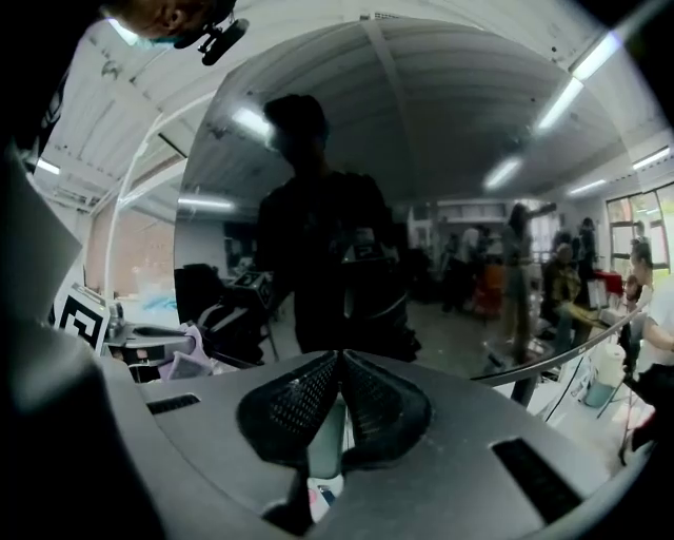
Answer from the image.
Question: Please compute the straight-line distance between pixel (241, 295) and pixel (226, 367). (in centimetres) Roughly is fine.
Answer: approx 23 centimetres

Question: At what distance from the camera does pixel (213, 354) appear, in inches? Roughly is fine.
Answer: Roughly 8 inches from the viewpoint.

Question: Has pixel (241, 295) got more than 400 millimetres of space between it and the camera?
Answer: No.

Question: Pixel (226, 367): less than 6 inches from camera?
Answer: No.

